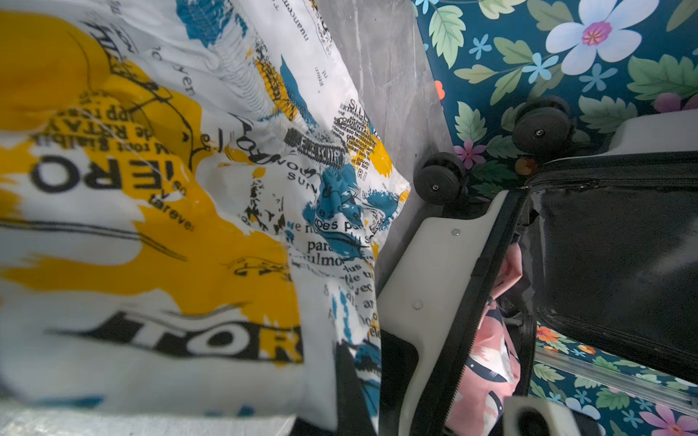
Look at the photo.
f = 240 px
How much farther the surface at <524, 213> is than the surface at <309, 15> from the camera: 0.14 m.
The camera is separated from the surface at <150, 20> by 0.13 m.
Depth comparison of the surface at <400, 219> and the surface at <178, 125>: the farther is the surface at <400, 219>.
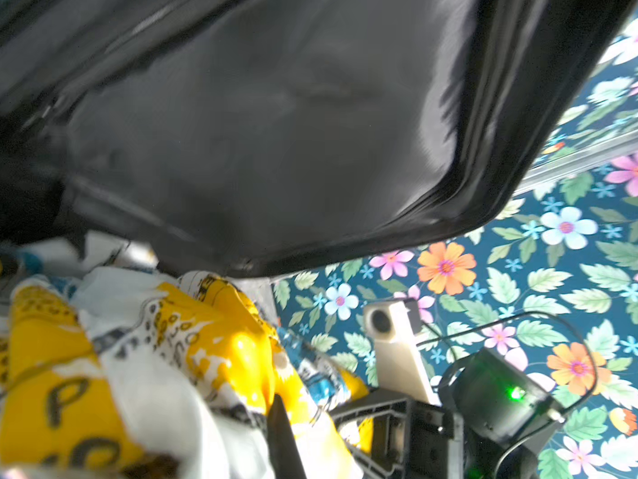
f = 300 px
How much farther the surface at <474, 355> is than the surface at <555, 82> from the camera: 0.13 m.
The camera is separated from the surface at <267, 203> by 0.29 m.
Depth comparison of the surface at <192, 109> and the surface at <580, 105>: the farther is the surface at <580, 105>.
